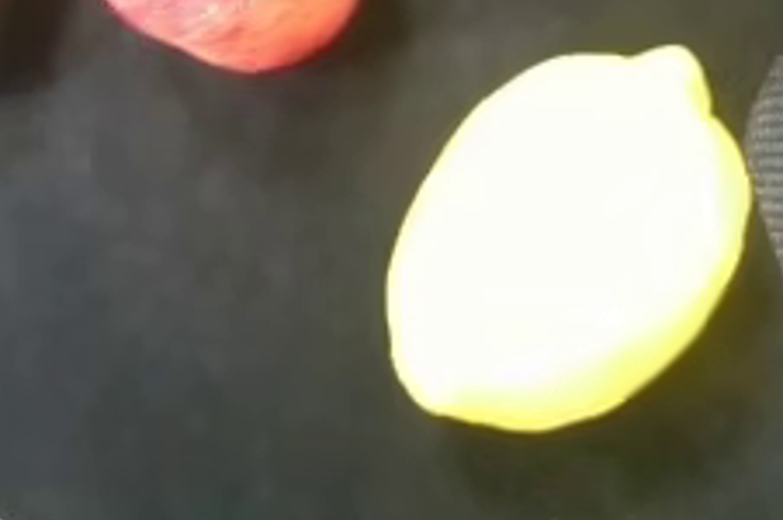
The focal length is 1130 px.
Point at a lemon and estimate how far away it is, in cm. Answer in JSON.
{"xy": [576, 237], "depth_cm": 21.4}
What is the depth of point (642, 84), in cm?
21.7
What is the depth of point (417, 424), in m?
0.266
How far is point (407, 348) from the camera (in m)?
0.232
